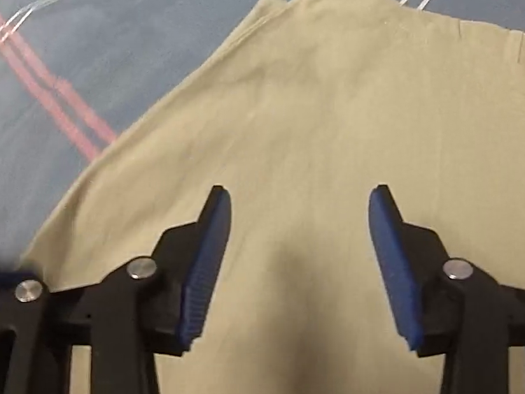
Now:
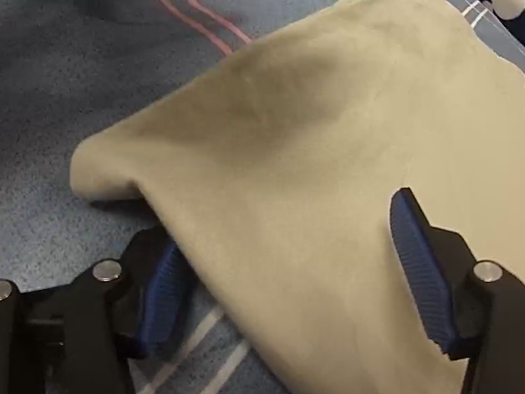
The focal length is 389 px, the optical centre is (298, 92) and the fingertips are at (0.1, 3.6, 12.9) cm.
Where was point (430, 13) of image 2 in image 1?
[337, 17]
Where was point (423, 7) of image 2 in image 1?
[326, 15]
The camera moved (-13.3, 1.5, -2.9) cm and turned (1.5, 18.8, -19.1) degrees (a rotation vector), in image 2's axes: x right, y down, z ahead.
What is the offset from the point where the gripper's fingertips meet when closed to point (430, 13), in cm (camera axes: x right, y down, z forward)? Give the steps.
In image 1: (337, 17)
Lens distortion: small
Corrected for the turn = (337, 17) rotated by (-1.5, -18.8, 19.1) degrees = (231, 22)
Shift in x = 231 - 430 = -199 px
Pixels from centre = 231 - 298 = -67 px
Depth = (focal length × move right - pixels from centre × move ahead) / shift = (389 × (-13.3) - (-67) × (-2.9)) / (-199) = (-5173.7 - 194.3) / (-199) = -5368 / (-199) = 27.0 cm
Right of the camera ≈ 9.7 cm
Down from the camera ≈ -5.7 cm
Offset = (right, down, depth) - fingertips = (9.7, -5.7, 27.0) - (0.1, 3.6, 12.9) = (9.6, -9.3, 14.1) cm
Between the fingers? no
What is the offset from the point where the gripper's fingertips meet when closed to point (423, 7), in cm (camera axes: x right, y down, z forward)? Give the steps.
In image 1: (326, 15)
Lens distortion: small
Corrected for the turn = (326, 15) rotated by (-1.5, -18.8, 19.1) degrees = (222, 16)
Shift in x = 222 - 423 = -201 px
Pixels from centre = 222 - 298 = -76 px
Depth = (focal length × move right - pixels from centre × move ahead) / shift = (389 × (-13.3) - (-76) × (-2.9)) / (-201) = (-5173.7 - 220.4) / (-201) = -5394.1 / (-201) = 26.8 cm
Right of the camera ≈ 9.1 cm
Down from the camera ≈ -6.1 cm
Offset = (right, down, depth) - fingertips = (9.1, -6.1, 26.8) - (0.1, 3.6, 12.9) = (9.0, -9.7, 13.9) cm
Between the fingers? no
